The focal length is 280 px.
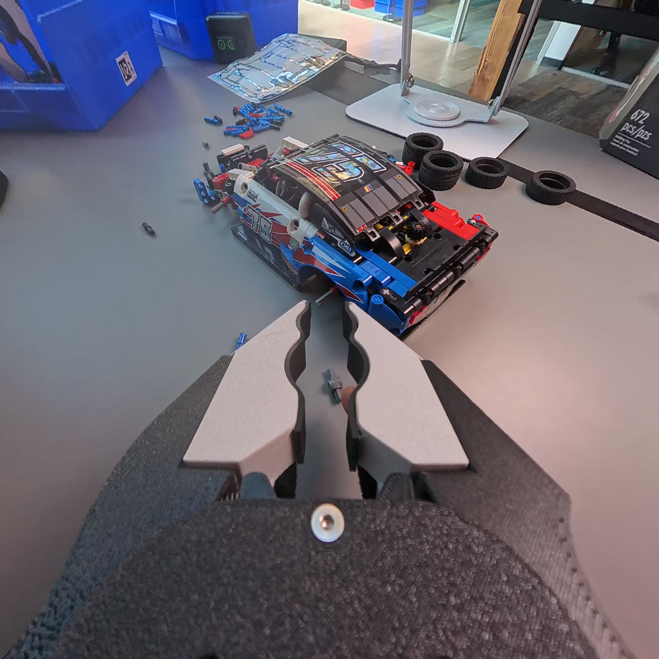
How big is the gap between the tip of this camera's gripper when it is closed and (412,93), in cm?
46.7

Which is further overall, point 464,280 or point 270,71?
point 270,71

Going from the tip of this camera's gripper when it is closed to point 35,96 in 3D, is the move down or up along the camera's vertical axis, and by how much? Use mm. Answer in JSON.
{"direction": "up", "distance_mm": 256}

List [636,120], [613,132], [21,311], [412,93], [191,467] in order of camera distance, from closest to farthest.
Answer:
[191,467] < [21,311] < [636,120] < [613,132] < [412,93]

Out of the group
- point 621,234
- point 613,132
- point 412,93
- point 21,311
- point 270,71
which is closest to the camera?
point 21,311

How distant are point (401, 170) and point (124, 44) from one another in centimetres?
49.2

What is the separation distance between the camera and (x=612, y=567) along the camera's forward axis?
13.2cm

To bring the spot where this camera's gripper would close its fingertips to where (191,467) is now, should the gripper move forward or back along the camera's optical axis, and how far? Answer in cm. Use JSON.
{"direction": "back", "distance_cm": 9.0}

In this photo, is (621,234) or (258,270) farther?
(621,234)

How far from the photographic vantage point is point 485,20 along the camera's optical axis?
3.271 metres

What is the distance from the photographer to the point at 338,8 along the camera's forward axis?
373.0 cm

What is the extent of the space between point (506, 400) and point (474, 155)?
30.9cm

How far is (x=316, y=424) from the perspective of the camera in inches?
6.61

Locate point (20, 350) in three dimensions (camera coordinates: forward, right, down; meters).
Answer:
(0.192, -0.214, 0.014)

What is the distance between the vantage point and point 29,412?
0.169 metres

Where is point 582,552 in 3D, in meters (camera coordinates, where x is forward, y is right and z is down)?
(0.135, 0.124, 0.109)

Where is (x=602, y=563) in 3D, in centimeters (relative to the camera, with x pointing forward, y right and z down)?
(13.3, 13.1, 11.3)

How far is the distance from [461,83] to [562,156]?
2.810 meters

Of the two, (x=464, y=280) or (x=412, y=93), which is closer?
(x=464, y=280)

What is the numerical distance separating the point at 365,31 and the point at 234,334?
451.6 centimetres

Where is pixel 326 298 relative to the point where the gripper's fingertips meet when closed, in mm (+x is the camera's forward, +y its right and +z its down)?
(45, -2, -8)

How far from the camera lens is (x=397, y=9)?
3.451m

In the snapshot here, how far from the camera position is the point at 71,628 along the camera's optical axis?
0.040 metres

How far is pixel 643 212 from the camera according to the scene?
0.284m

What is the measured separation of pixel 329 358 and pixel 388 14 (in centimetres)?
514.9

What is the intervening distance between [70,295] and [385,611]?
28.6 centimetres

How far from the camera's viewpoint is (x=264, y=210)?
0.705 feet
